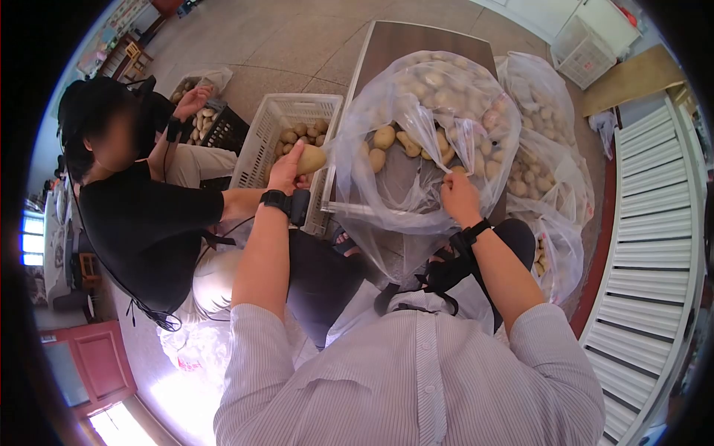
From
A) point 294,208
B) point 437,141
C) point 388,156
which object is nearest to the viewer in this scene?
point 294,208

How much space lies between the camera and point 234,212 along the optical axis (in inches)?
20.22

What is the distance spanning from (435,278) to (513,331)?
0.43 m

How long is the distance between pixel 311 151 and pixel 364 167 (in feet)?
0.51

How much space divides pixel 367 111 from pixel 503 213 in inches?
19.80

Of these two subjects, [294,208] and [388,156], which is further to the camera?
[388,156]

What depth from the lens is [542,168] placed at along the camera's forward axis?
716mm

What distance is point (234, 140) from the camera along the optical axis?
2.937 feet

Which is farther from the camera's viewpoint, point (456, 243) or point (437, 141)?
point (437, 141)

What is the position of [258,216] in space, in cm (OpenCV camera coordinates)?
(-21.4, -3.2, 38.9)

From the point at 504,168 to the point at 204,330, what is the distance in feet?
3.81

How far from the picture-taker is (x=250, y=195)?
52.7 cm

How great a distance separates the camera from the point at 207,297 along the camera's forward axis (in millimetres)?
471

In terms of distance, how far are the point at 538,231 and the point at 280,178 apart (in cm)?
88.1

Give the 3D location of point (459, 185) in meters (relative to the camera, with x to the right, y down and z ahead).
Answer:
(0.200, -0.112, 0.500)

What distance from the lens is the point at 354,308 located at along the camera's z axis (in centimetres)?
48.6

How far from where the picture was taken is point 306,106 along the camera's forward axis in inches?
28.35

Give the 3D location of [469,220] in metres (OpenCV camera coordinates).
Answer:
(0.203, -0.029, 0.455)

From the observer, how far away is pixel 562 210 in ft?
2.20

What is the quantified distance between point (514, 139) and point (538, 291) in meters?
0.46

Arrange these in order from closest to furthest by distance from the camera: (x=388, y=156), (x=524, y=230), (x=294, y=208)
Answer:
(x=294, y=208), (x=524, y=230), (x=388, y=156)

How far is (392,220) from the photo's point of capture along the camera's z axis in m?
0.59
